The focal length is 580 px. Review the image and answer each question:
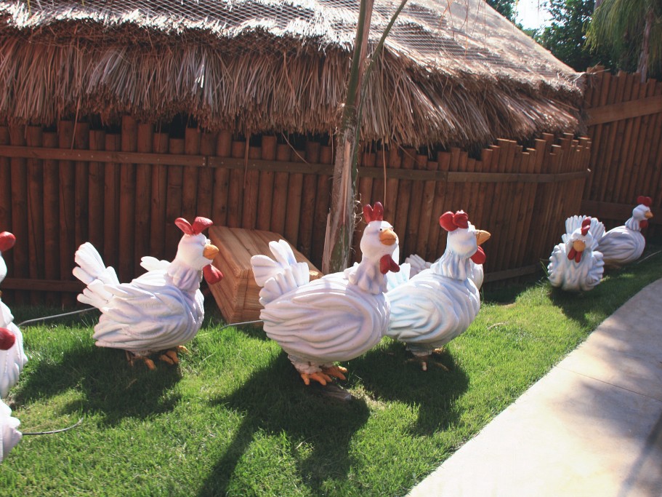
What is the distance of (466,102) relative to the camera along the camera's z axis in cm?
603

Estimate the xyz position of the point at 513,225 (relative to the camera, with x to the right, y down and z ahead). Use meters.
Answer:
(2.07, -0.26, 6.63)

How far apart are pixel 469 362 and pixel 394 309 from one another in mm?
783

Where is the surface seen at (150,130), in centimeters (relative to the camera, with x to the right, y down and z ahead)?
(-160, -105, 515)

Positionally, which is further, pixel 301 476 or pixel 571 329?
pixel 571 329

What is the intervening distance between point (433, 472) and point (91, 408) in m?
1.85

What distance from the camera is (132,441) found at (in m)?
2.89

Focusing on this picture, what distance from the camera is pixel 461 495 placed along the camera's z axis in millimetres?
2822

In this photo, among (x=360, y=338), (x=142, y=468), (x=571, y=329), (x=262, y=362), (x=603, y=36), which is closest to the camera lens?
(x=142, y=468)

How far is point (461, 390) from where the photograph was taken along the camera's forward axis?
384 cm

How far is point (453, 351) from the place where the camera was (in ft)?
14.4

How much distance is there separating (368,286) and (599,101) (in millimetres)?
7259

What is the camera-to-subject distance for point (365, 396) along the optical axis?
3657 mm

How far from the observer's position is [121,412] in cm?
313

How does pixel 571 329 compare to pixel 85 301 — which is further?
pixel 571 329

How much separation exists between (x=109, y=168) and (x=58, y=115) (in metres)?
0.59

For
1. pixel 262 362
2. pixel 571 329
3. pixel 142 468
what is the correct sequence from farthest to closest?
pixel 571 329 → pixel 262 362 → pixel 142 468

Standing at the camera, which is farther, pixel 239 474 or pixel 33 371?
pixel 33 371

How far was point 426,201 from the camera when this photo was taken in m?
5.83

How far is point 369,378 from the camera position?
12.7ft

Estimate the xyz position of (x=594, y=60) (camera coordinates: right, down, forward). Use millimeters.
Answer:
(6259, -4467, 13872)

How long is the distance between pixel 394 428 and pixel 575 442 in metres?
1.07

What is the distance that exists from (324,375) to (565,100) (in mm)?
6247
